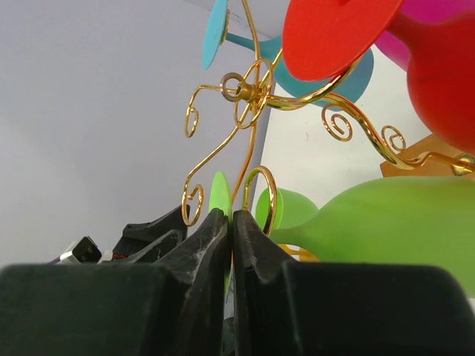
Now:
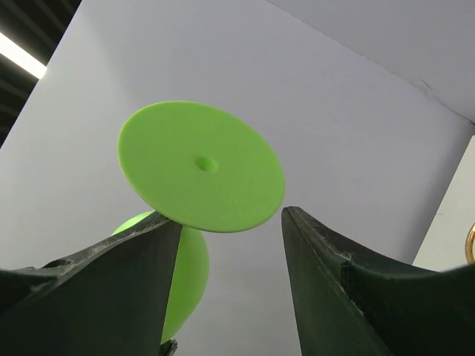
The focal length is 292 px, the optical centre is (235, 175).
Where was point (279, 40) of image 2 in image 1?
out of view
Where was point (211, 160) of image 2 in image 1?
out of view
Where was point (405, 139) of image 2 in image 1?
[234, 65]
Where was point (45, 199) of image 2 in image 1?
out of view
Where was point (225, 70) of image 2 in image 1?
[52, 31]
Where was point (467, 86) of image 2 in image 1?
[263, 13]
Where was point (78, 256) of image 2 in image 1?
on the gripper
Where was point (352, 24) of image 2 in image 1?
out of view
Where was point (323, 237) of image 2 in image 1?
on the gripper
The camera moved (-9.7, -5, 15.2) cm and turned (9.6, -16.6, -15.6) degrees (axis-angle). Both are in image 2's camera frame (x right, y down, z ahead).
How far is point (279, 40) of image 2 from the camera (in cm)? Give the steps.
Same point in image 1: out of view, so can't triangulate
Estimated depth: about 65.2 cm
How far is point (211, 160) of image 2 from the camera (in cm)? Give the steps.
Same point in image 1: out of view, so can't triangulate
Estimated depth: about 10.7 cm
